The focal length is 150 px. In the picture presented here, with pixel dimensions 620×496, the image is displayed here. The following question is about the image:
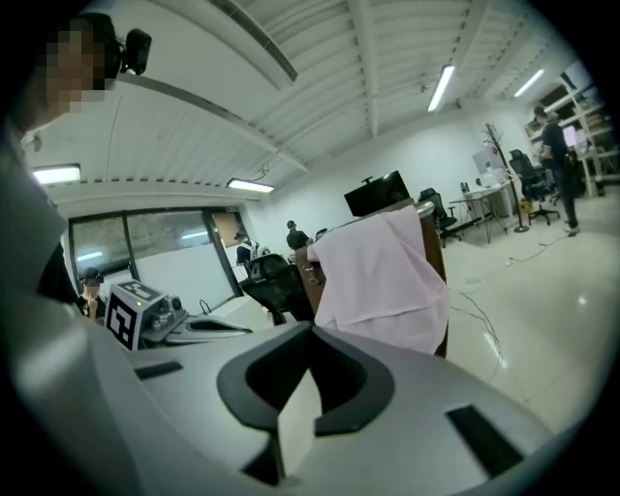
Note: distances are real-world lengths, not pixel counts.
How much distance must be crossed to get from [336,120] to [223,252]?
349.6 cm

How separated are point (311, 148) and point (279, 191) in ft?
4.93

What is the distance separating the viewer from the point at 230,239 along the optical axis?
3.18 meters

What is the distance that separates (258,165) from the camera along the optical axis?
270.3 cm

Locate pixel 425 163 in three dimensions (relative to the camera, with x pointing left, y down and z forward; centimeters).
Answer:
(-264.8, -188.0, 247.1)

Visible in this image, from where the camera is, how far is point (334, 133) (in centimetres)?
254.2

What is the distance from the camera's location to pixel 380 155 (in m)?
2.84

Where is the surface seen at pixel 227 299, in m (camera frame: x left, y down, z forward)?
(1.660, 1.093, 2.700)

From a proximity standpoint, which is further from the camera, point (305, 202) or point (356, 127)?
point (305, 202)

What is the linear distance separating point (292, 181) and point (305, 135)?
4.830 ft

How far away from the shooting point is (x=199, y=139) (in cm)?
142.6

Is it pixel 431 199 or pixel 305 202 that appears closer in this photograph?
pixel 431 199

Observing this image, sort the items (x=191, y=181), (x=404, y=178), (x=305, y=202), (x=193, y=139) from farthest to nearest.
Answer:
(x=305, y=202) > (x=404, y=178) > (x=191, y=181) > (x=193, y=139)

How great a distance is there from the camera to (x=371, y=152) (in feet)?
9.49

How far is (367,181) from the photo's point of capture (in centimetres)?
279.5

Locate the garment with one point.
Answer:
(383, 272)

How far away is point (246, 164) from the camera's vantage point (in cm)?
251.0

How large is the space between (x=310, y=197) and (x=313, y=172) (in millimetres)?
628
